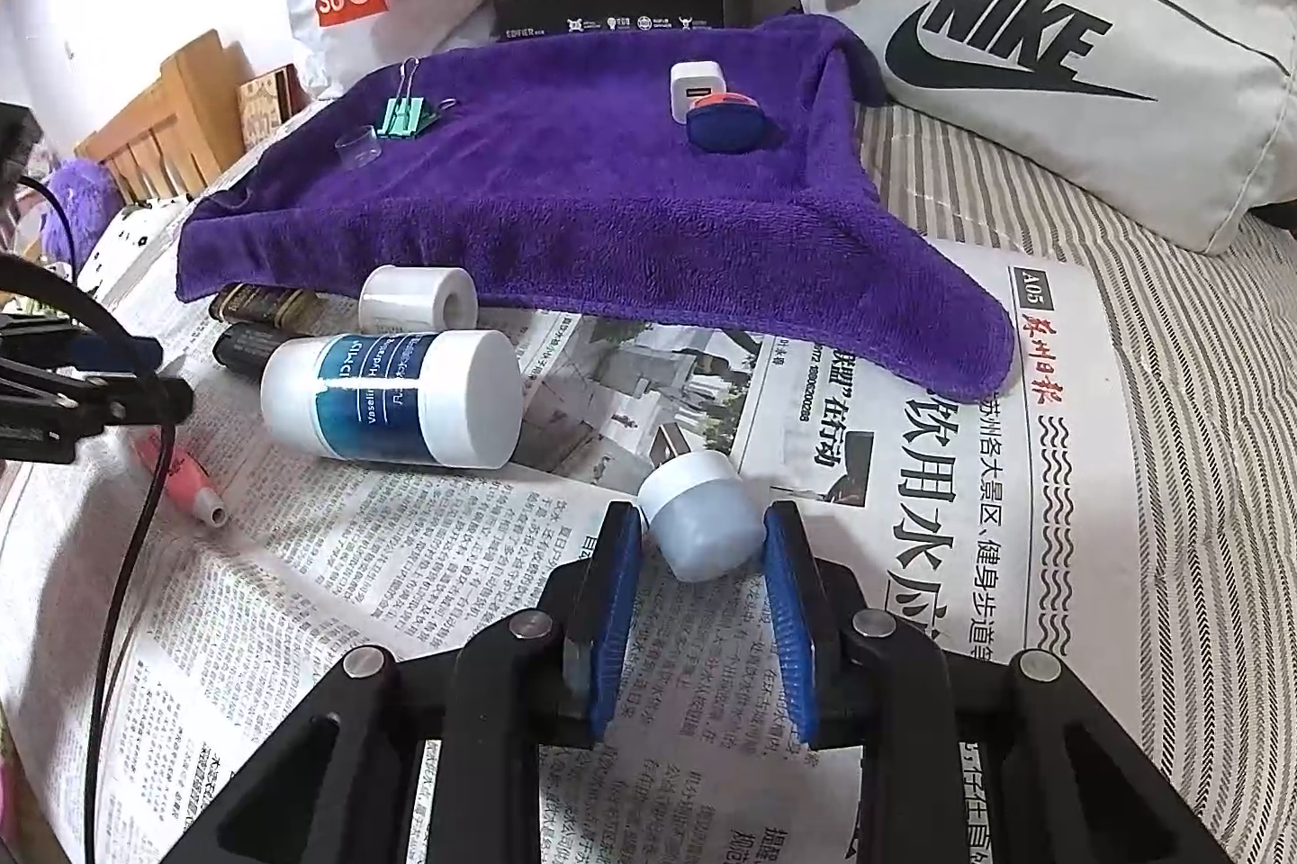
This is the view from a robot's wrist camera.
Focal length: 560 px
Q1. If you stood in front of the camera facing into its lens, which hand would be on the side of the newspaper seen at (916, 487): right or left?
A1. Left

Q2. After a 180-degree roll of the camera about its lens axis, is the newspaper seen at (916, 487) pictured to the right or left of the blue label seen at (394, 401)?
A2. Left

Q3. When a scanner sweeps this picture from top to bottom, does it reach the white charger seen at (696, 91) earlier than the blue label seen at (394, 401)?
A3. Yes

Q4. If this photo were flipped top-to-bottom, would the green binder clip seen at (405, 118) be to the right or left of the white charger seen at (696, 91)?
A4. Left

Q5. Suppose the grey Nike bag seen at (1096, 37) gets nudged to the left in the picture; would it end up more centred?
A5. Yes

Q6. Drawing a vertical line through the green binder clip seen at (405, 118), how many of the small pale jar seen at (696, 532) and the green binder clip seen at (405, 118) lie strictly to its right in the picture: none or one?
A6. One

